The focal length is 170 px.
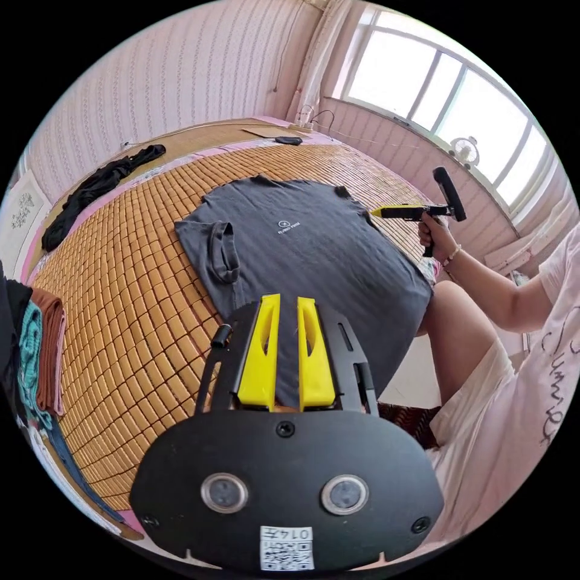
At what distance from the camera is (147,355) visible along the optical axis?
0.225m

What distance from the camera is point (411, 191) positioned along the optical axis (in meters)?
0.854

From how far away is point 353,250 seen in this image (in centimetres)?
42.7

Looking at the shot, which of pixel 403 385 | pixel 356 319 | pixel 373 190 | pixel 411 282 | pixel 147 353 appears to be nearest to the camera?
pixel 147 353

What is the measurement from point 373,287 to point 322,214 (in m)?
0.269

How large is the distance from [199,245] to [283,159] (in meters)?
0.629

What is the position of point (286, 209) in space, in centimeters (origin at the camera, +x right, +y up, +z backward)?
(-1.6, 25.5, -46.5)

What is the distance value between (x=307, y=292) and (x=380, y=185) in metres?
0.827

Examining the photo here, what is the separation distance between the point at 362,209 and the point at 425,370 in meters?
1.229

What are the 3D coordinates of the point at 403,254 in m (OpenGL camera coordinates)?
(0.351, 0.129, -0.461)

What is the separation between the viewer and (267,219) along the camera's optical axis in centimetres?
43.0

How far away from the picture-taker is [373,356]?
0.310 metres

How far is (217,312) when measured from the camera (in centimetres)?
29.2

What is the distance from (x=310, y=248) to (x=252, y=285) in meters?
0.172

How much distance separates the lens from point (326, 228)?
448mm

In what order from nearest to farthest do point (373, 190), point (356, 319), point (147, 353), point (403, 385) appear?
point (147, 353), point (356, 319), point (373, 190), point (403, 385)

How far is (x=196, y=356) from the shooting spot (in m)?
0.248

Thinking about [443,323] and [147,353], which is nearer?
[147,353]

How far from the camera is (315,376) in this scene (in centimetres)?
6.9

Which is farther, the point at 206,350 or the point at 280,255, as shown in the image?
the point at 280,255

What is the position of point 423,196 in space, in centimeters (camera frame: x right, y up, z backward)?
(95.4, 71.5, -88.1)

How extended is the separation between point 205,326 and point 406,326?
1.467ft

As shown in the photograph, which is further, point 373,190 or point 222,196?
point 373,190
